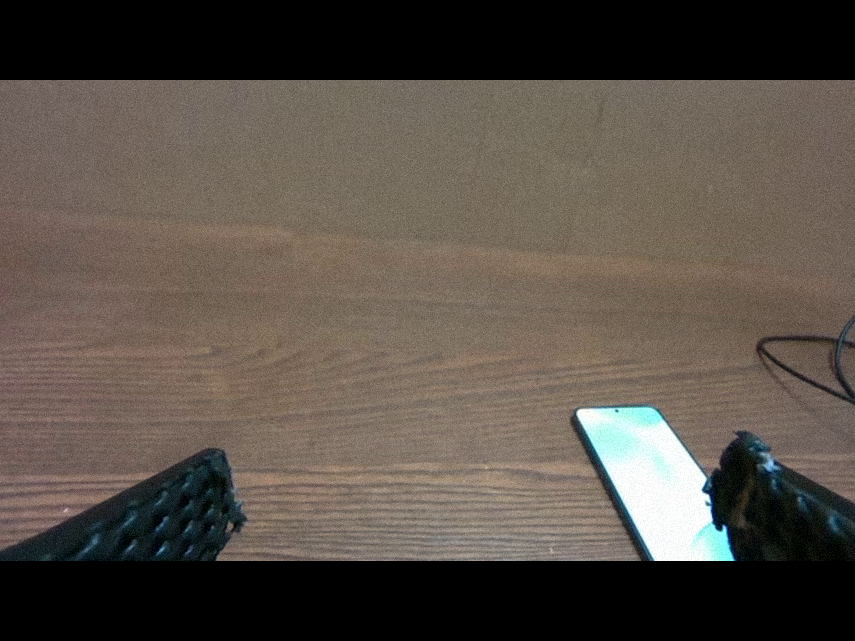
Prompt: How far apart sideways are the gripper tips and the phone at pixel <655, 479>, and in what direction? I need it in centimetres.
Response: right by 13.1

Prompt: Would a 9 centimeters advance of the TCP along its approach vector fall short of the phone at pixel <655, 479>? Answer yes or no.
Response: yes

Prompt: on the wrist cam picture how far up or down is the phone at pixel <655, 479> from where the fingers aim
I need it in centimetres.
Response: down by 17.1

